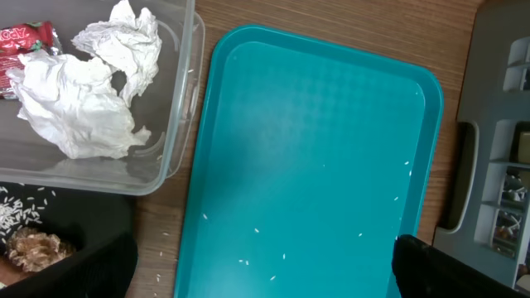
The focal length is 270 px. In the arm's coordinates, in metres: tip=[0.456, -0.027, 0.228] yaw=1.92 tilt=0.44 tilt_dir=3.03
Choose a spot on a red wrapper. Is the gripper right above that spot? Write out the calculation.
Red wrapper: at (28, 37)
Where the gripper would land: (225, 165)
Error right in the image ~ -0.182 m
Error up in the image ~ 0.124 m
Image right, in the arm's axes = (cos(yaw), sin(yaw)) = (cos(1.92), sin(1.92)) = (-0.342, 0.940)
Image up, in the arm's axes = (-sin(yaw), cos(yaw)) = (-0.940, -0.342)
Move = error right * image right + error up * image up = -0.182 * (-0.342, 0.940) + 0.124 * (-0.940, -0.342) = (-0.054, -0.213) m
Target = tip + move = (0.456, -0.027) + (-0.054, -0.213) = (0.402, -0.240) m
Distance to move = sqrt((-0.054)**2 + (-0.213)**2) = 0.220 m
Lined up (within 0.02 m)? 0.220 >= 0.02, so no
